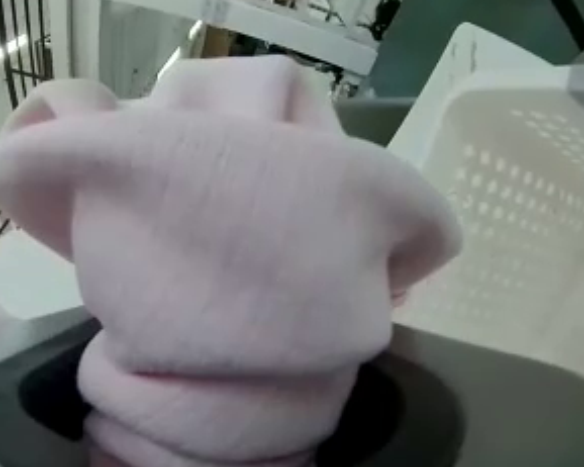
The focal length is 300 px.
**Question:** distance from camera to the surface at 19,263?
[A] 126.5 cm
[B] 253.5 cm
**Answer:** A

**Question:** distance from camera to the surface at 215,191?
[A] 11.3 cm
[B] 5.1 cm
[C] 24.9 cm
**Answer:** A

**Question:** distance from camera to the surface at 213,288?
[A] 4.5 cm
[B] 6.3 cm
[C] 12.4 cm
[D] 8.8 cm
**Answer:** C

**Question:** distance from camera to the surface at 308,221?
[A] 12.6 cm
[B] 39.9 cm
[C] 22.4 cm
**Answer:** A

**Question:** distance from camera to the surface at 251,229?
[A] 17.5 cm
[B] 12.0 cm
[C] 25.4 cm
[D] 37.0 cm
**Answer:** B

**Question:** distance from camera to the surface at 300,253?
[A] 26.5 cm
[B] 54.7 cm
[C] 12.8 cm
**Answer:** C

